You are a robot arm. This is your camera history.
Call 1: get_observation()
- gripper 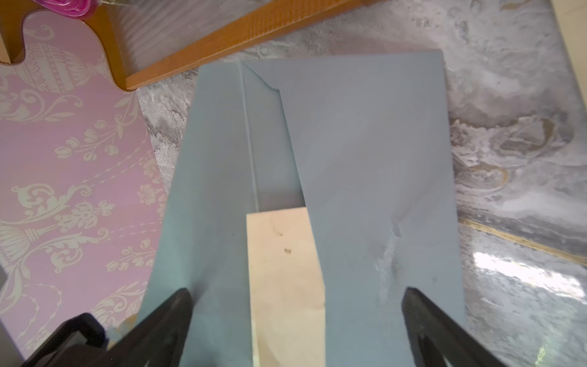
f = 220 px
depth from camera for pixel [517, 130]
4.3 in, roughly.
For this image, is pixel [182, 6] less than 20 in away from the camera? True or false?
true
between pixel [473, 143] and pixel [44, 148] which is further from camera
The farther one is pixel [44, 148].
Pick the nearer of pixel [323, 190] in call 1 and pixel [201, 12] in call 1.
Pixel [323, 190] in call 1, I think.
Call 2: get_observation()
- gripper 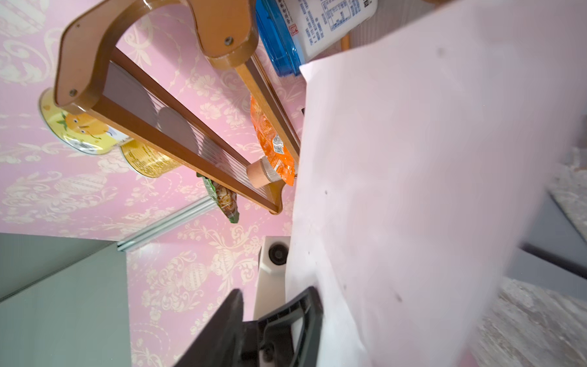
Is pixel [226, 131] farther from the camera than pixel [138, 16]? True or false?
true
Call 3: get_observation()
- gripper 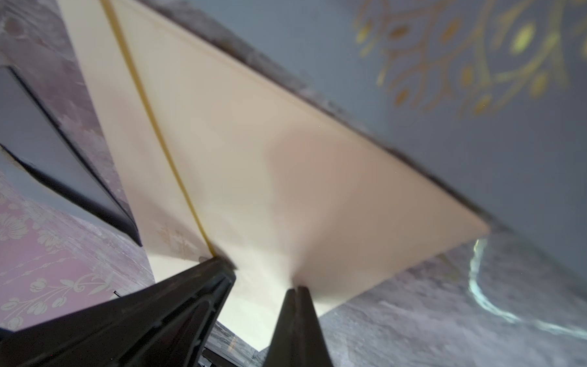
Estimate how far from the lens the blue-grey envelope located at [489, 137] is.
I'd estimate 1.4 in.
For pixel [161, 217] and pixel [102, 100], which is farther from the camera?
Pixel [161, 217] is more distant.
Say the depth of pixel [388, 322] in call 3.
3.3 in, roughly.
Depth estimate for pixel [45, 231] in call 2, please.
I'd estimate 25.0 in.
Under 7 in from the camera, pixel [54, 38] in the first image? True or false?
false
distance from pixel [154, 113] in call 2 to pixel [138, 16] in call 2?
They're about 3.8 in apart.
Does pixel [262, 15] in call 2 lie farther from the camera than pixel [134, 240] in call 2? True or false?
false
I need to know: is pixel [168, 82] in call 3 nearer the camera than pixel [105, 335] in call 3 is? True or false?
true
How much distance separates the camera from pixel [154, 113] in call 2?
About 10.5 in.
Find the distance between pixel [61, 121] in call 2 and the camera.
8.3 in.
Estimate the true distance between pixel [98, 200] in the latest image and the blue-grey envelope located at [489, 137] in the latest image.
Close to 7.8 in.
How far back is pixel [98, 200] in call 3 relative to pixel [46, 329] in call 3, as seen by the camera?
Approximately 2.5 in.
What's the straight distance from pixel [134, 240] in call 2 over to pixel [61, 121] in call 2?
Best guess: 30.8 in.
